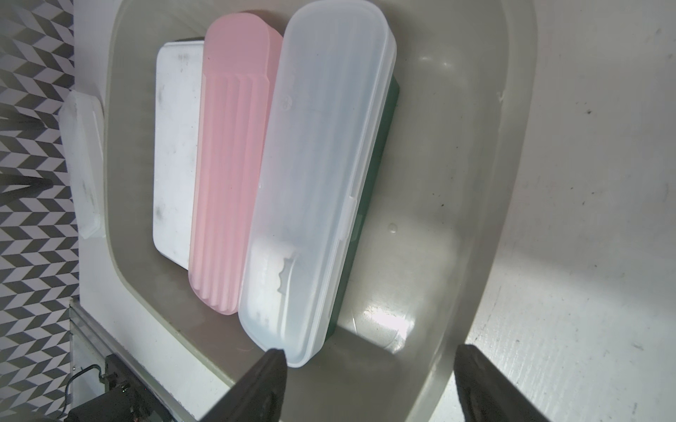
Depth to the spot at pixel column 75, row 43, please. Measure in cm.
It's 38.0 cm away.
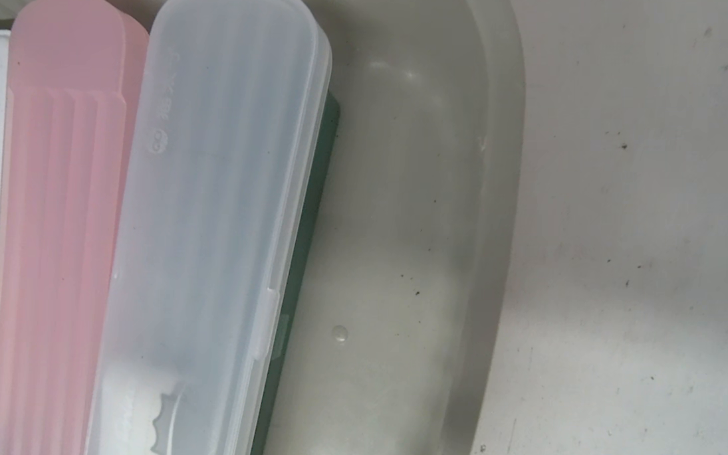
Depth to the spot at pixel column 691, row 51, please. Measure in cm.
It's 17.5 cm away.
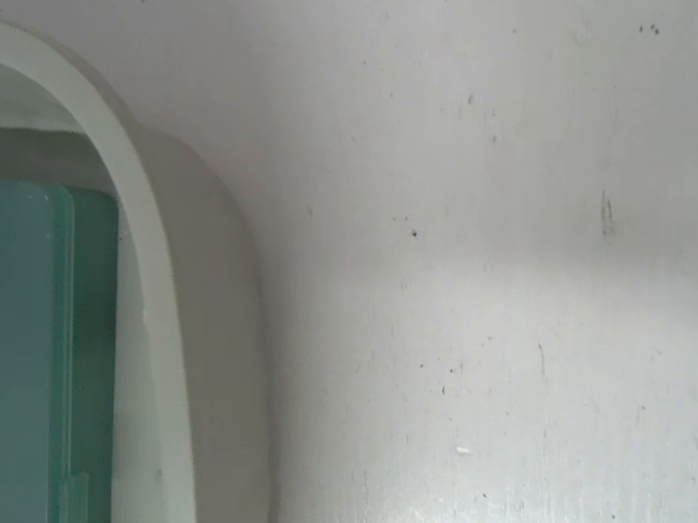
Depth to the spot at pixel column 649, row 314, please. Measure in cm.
It's 15.0 cm away.
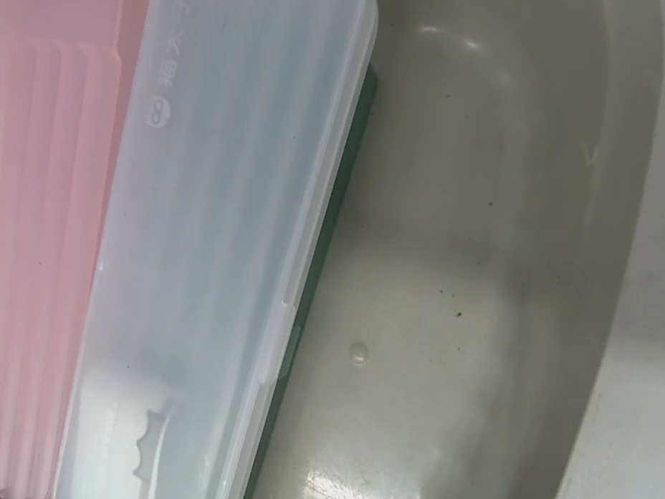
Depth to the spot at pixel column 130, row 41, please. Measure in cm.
It's 16.4 cm away.
